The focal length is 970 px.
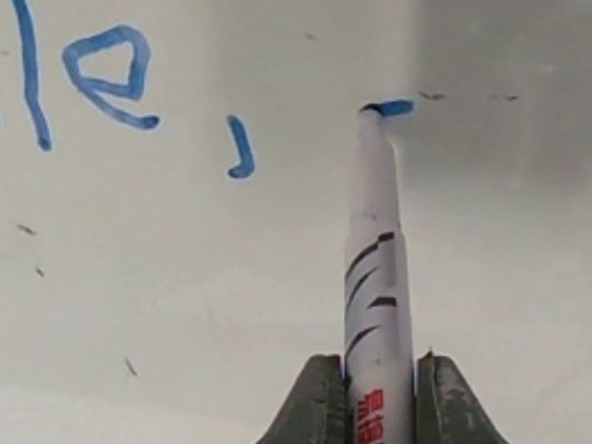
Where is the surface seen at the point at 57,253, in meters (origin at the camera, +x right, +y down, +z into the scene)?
(-0.053, 0.007, 0.224)

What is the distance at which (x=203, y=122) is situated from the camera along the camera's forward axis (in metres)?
0.187

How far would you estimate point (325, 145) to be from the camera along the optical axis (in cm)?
18.5

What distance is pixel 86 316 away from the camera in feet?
0.779

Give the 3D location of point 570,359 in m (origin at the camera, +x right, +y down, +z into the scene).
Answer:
(0.061, 0.030, 0.208)

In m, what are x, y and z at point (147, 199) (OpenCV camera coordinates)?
(-0.030, -0.004, 0.205)

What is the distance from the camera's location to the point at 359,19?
0.539 ft

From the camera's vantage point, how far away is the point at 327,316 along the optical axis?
8.57 inches

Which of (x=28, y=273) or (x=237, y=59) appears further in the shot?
(x=28, y=273)

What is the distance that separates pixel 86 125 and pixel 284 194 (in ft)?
0.133

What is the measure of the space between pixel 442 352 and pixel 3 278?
0.104 m

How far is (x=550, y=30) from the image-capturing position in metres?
0.157

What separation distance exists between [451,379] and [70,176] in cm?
10.9

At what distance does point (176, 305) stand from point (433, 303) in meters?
0.060

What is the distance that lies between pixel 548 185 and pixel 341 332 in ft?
0.212

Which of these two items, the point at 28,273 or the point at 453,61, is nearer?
the point at 453,61

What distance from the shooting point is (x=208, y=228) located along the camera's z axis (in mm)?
207

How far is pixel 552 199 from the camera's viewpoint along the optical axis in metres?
0.180

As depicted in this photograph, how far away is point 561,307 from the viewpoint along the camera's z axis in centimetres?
19.8
